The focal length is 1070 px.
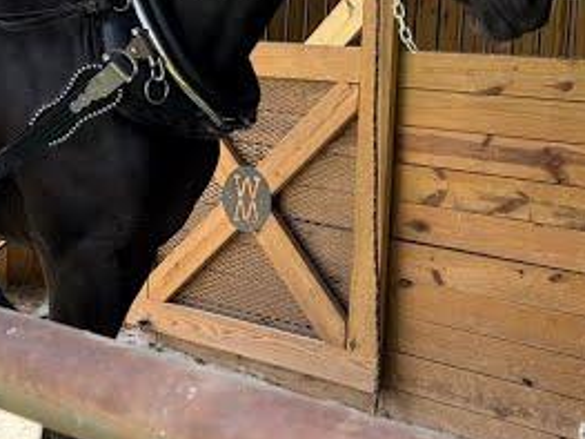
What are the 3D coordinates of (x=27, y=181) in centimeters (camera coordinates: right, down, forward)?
(-62, -9, 247)

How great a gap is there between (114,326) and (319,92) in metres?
2.20

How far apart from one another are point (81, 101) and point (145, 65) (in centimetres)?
16

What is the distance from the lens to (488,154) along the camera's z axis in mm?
3990

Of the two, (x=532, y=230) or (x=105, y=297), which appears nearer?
(x=105, y=297)

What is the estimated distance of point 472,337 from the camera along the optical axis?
409 cm

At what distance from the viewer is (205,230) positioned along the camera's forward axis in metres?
4.87

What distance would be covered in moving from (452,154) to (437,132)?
0.35 feet

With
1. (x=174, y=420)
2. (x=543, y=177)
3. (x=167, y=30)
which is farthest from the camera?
(x=543, y=177)

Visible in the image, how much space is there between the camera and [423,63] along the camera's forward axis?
13.5 feet

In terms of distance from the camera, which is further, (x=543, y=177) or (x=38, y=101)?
(x=543, y=177)

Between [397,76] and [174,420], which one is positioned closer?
[174,420]

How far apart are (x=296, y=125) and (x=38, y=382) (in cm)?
366

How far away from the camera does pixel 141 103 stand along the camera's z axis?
2341 millimetres

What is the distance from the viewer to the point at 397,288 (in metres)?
4.30

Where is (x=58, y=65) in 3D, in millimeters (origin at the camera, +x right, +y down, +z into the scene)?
(-541, -355, 2436)

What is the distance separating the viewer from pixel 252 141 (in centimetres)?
474

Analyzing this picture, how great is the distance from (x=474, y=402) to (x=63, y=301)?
2072 millimetres

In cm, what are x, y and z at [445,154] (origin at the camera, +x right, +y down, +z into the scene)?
(57, -24, 410)

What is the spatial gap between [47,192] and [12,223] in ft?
1.03

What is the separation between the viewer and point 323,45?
445 centimetres

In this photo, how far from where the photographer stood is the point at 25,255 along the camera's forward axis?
579 centimetres

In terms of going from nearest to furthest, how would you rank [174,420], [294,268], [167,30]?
1. [174,420]
2. [167,30]
3. [294,268]
